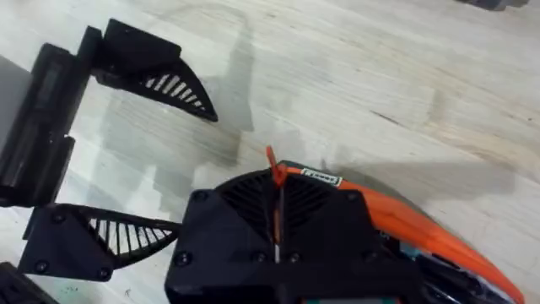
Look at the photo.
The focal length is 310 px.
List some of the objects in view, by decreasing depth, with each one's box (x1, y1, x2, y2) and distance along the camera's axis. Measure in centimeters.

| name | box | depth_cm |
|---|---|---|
| black plastic part | [94, 19, 218, 122] | 22.3 |
| black plastic part | [19, 204, 180, 281] | 19.6 |
| black plastic part | [0, 28, 100, 207] | 18.5 |

